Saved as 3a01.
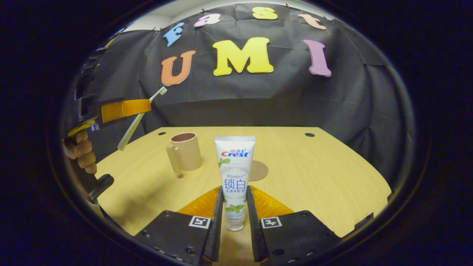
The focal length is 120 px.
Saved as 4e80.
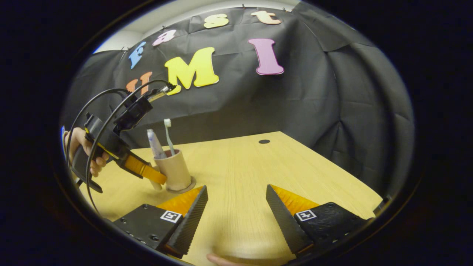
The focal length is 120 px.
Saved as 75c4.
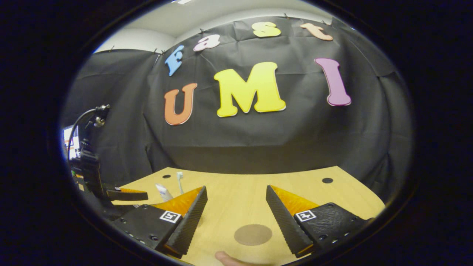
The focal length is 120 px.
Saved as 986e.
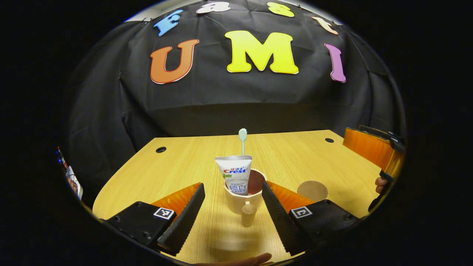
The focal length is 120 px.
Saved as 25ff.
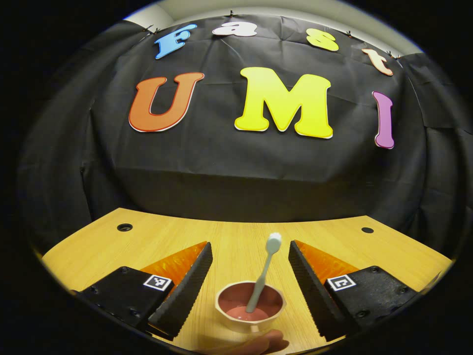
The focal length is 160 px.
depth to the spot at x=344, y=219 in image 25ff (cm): 47
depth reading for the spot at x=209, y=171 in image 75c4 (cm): 68
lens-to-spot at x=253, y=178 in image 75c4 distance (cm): 58
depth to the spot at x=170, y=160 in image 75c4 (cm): 77
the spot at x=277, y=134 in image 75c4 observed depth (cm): 54
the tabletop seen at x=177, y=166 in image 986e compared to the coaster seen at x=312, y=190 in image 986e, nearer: coaster
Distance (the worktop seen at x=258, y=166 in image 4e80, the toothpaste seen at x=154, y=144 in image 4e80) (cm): 30
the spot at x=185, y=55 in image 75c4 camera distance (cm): 69
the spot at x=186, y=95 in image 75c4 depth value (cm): 70
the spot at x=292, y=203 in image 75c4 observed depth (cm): 9
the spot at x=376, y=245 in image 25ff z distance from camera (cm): 27
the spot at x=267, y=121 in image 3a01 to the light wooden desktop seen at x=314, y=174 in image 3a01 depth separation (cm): 42
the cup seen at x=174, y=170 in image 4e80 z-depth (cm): 24
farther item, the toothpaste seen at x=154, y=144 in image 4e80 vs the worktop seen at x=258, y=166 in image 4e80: worktop
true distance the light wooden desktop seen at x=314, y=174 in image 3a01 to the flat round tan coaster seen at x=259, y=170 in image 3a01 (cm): 16
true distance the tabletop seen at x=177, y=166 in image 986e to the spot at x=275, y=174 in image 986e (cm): 31
